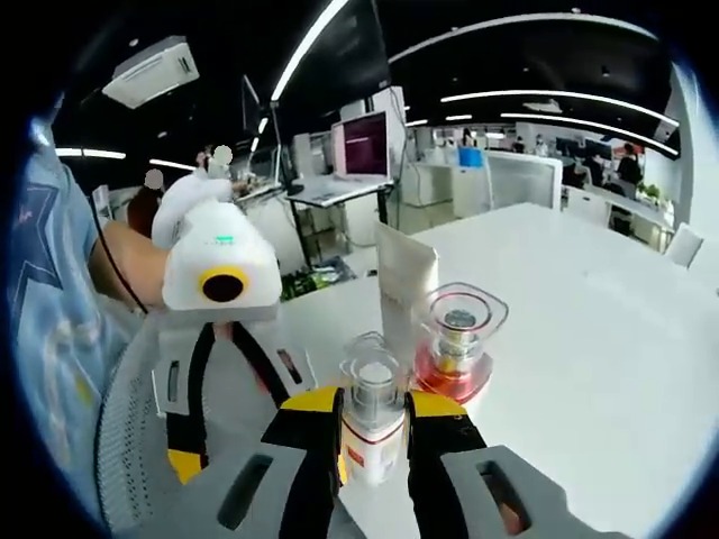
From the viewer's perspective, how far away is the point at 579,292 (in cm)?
33.2

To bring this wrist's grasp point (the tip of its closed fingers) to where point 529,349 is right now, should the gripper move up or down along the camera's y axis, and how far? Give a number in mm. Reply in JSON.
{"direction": "down", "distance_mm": 35}

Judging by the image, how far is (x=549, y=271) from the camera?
409 millimetres

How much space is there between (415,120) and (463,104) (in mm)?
1133

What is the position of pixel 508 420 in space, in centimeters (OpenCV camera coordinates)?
(13.6, 14.2, 18.3)

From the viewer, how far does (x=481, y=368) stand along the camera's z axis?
0.109m

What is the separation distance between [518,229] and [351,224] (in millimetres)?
1559

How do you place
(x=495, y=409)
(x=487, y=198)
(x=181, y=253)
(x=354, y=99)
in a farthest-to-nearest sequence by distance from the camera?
(x=487, y=198) > (x=354, y=99) > (x=495, y=409) > (x=181, y=253)

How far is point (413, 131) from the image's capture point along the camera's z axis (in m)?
4.091

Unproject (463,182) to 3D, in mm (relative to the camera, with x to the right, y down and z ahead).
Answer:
(1121, -1247, 2670)

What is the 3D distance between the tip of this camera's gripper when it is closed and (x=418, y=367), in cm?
1.7

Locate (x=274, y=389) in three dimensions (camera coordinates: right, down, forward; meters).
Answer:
(-0.062, 0.067, 0.128)

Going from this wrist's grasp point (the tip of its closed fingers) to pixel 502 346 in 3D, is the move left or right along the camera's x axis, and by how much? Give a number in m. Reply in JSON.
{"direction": "right", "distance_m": 0.157}

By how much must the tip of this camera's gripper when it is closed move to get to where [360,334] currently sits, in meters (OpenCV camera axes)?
(-0.032, 0.020, 0.203)

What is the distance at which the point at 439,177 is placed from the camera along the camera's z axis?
10.793 ft

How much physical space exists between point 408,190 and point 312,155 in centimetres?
235.2

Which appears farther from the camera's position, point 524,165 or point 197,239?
point 524,165

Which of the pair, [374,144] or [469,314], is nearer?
[469,314]

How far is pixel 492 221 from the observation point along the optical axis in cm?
69.9

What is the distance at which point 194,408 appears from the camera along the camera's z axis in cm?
9.2

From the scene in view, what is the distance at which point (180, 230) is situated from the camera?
8.9 cm

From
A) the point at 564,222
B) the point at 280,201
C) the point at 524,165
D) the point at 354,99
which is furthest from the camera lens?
the point at 280,201

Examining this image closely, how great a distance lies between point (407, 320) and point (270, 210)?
174.2 cm

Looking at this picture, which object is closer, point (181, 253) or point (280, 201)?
point (181, 253)

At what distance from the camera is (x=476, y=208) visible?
8.742 feet

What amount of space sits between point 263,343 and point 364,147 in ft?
2.527

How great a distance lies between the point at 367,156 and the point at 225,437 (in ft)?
2.692
